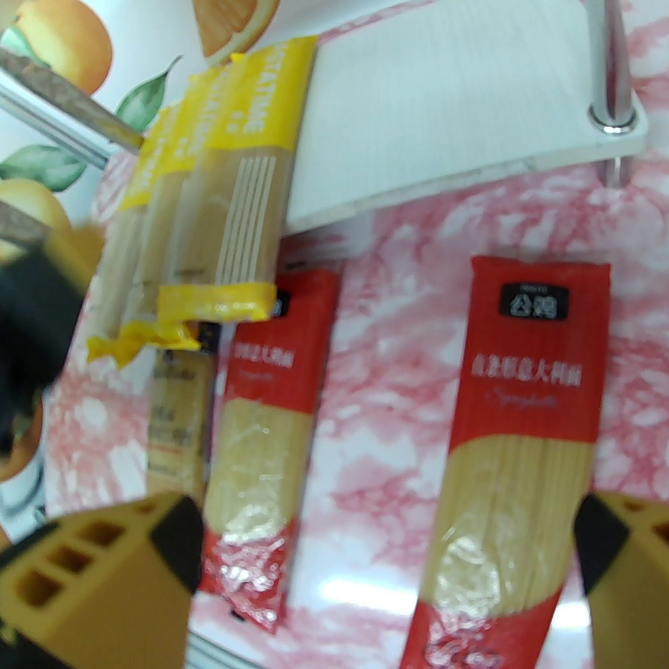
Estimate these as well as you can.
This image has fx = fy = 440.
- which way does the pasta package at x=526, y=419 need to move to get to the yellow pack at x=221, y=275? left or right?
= left
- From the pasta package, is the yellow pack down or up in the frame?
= up
